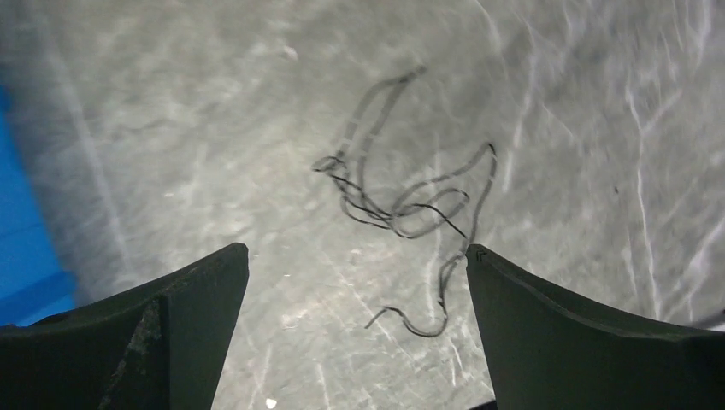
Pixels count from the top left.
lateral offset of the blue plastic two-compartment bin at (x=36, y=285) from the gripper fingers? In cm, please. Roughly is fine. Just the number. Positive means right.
-23

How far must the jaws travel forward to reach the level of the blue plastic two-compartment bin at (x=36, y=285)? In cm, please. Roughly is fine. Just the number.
4

